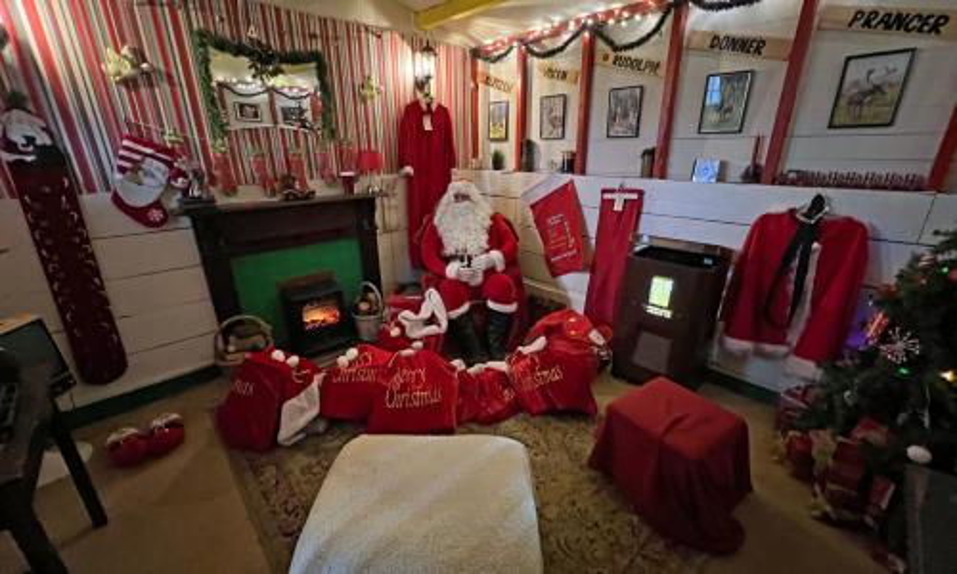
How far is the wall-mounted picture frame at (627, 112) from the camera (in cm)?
264.5
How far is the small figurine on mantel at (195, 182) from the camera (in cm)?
225.0
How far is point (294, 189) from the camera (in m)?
2.650
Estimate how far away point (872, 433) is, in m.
1.480
